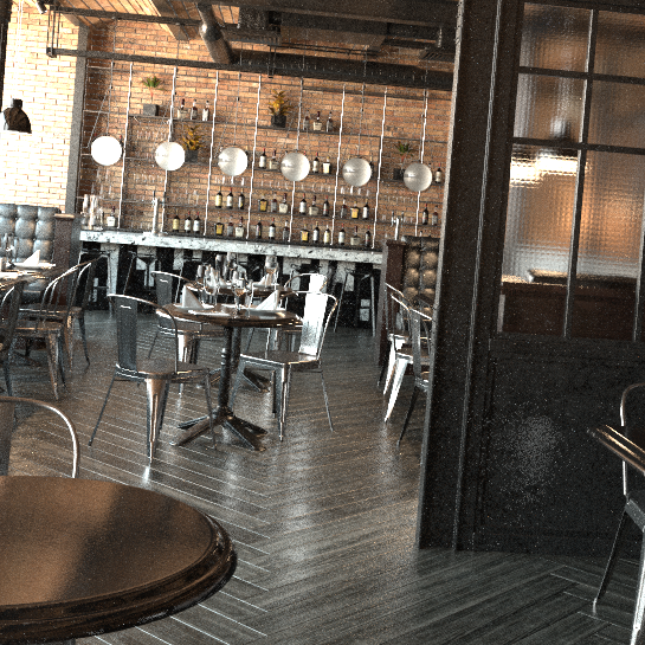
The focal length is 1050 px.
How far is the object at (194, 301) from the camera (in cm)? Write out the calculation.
Opposite edges: (184, 286), (211, 308)
Actual size ≈ 20.4 cm
Size in the image = √((211 - 184)² + (308 - 286)²) = 35 px
Distance = focal length × actual size / size in the image = 1050 × 20.4 / 35 = 612.0 cm
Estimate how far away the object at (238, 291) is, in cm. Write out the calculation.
Opposite edges: (236, 267), (243, 308)
Actual size ≈ 23.8 cm
Size in the image = √((243 - 236)² + (308 - 267)²) = 42 px
Distance = focal length × actual size / size in the image = 1050 × 23.8 / 42 = 595.0 cm
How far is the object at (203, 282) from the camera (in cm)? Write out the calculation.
Opposite edges: (202, 264), (206, 303)
Actual size ≈ 24.0 cm
Size in the image = √((206 - 202)² + (303 - 264)²) = 39 px
Distance = focal length × actual size / size in the image = 1050 × 24.0 / 39 = 646.2 cm
